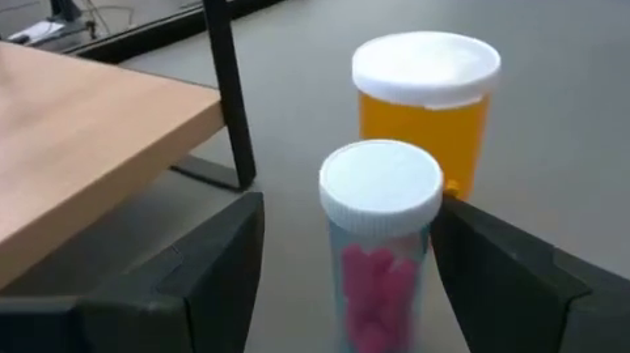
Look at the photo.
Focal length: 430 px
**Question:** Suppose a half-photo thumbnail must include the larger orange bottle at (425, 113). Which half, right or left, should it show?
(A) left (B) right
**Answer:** B

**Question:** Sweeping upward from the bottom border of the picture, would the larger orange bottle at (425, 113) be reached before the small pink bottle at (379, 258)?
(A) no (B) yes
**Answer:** A

